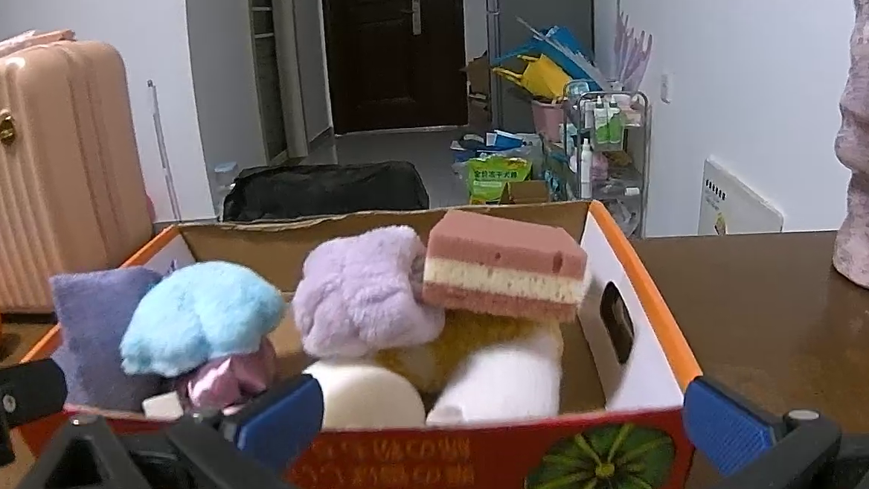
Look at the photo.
Q: If the two vertical halves of the frame changed places, would the fluffy light-blue pompom be found to the right of the centre line?
A) no
B) yes
A: B
Q: If this photo is mirrored horizontally, which side of the lavender plush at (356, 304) will the fluffy light-blue pompom be on, right or left?
A) right
B) left
A: A
